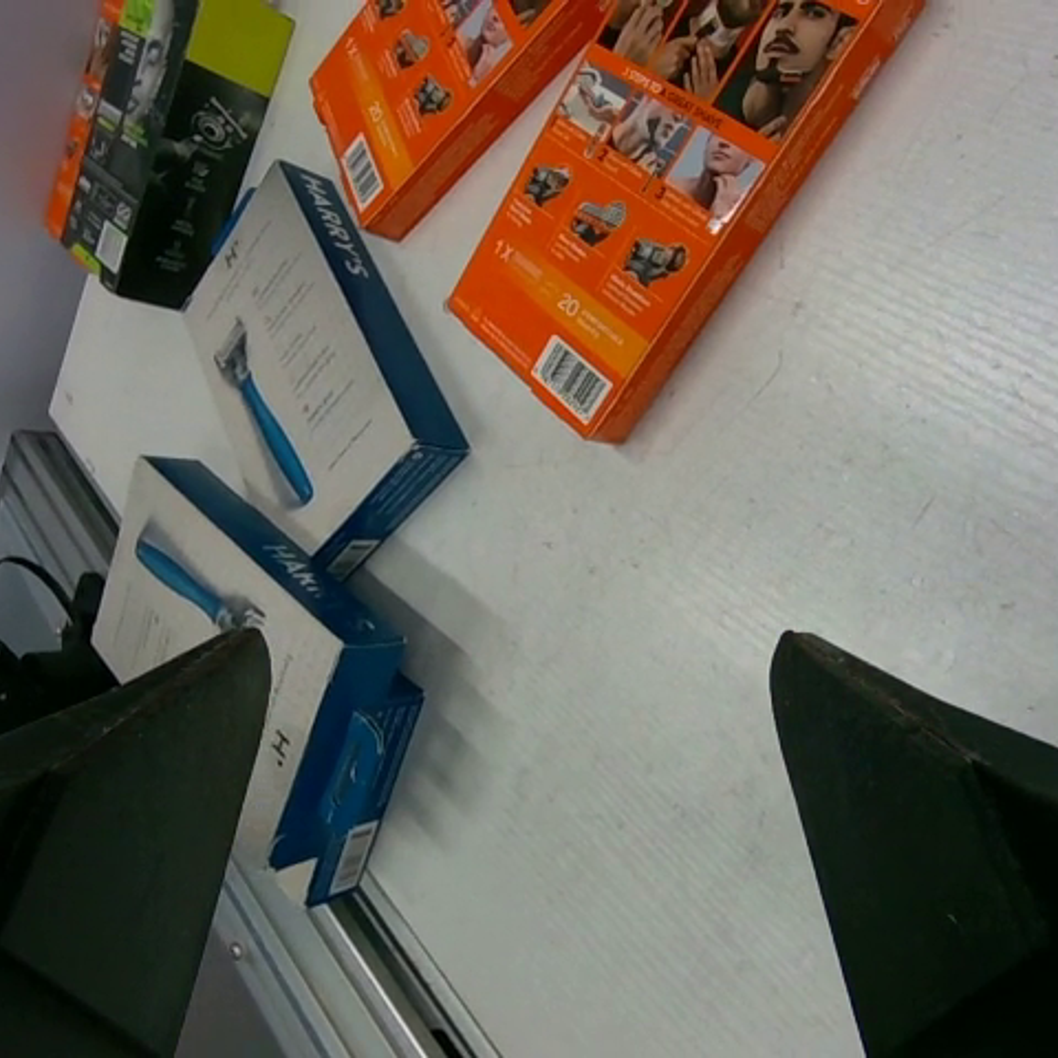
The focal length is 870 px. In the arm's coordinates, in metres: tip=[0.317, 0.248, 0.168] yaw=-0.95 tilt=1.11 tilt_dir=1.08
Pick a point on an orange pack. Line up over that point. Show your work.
Orange pack: pixel (697, 111)
Where the gripper would land: (855, 611)
Gap right in the image ≈ -0.038 m
Gap up in the image ≈ 0.166 m
Image right, in the arm's axes = (cos(yaw), sin(yaw)) = (cos(-0.95), sin(-0.95)) = (0.582, -0.813)
Image up, in the arm's axes = (-sin(yaw), cos(yaw)) = (0.813, 0.582)
Move = gap right × image right + gap up × image up = -0.038 × (0.582, -0.813) + 0.166 × (0.813, 0.582) = (0.113, 0.128) m
New position = tip + move = (0.317, 0.248) + (0.113, 0.128) = (0.430, 0.376) m
Distance to move = √(0.113² + 0.128²) = 0.171 m
Lined up already (within 0.02 m)? 0.171 ≥ 0.02, so no
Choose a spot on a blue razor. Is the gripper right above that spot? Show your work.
Blue razor: pixel (232, 362)
Where the gripper would land: (855, 611)
Gap right in the image ≈ -0.305 m
Gap up in the image ≈ 0.121 m
Image right, in the arm's axes = (cos(yaw), sin(yaw)) = (cos(-0.95), sin(-0.95)) = (0.582, -0.813)
Image up, in the arm's axes = (-sin(yaw), cos(yaw)) = (0.813, 0.582)
Move = gap right × image right + gap up × image up = -0.305 × (0.582, -0.813) + 0.121 × (0.813, 0.582) = (-0.079, 0.318) m
New position = tip + move = (0.317, 0.248) + (-0.079, 0.318) = (0.238, 0.566) m
Distance to move = √((-0.079)² + 0.318²) = 0.328 m
Lined up (within 0.02 m)? 0.328 ≥ 0.02, so no
